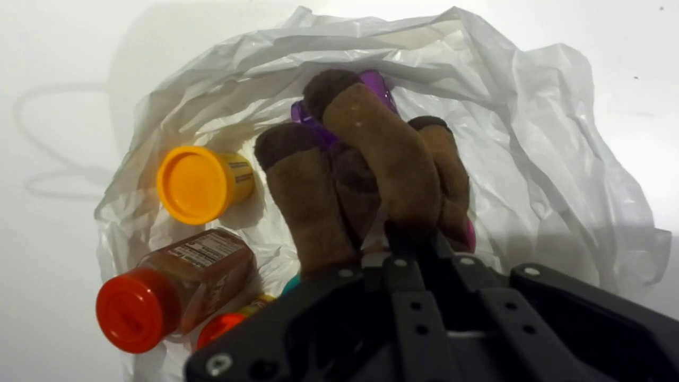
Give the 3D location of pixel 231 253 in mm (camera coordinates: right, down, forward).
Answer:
(-77, 42, 272)

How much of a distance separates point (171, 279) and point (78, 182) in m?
0.19

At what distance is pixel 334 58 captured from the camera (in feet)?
0.71

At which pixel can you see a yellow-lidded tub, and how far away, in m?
(194, 183), 0.251 m

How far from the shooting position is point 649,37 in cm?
22.6

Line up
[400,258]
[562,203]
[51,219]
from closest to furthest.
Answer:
[400,258], [562,203], [51,219]

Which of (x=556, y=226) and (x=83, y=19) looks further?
(x=83, y=19)

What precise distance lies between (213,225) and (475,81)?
0.21 meters

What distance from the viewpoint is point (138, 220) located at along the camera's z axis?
0.817 feet

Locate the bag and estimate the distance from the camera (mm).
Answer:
(536,138), 194 mm

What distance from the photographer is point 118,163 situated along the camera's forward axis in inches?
12.84

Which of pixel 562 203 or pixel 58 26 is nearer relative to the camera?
pixel 562 203

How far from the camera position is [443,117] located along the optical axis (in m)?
0.25

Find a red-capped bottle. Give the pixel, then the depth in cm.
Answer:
(201, 260), 24.6 cm

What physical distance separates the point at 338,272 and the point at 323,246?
0.03 metres

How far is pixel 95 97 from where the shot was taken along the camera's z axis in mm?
322

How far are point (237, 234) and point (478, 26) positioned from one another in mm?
214

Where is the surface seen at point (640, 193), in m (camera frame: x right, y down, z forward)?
(0.135, 0.000, 0.176)

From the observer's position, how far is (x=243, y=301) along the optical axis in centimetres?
28.9

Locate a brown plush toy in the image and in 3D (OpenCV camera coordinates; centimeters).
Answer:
[406, 170], at (2.3, -0.8, 13.8)

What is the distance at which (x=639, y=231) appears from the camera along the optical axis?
17.3 centimetres
